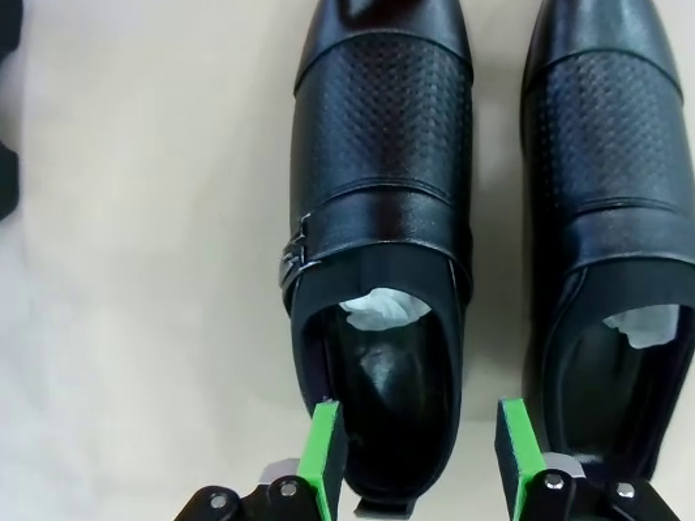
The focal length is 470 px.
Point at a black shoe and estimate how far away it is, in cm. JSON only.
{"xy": [381, 159], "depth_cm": 17.1}
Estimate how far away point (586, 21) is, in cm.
18.1
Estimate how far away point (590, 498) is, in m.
0.094
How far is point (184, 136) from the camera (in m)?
0.239
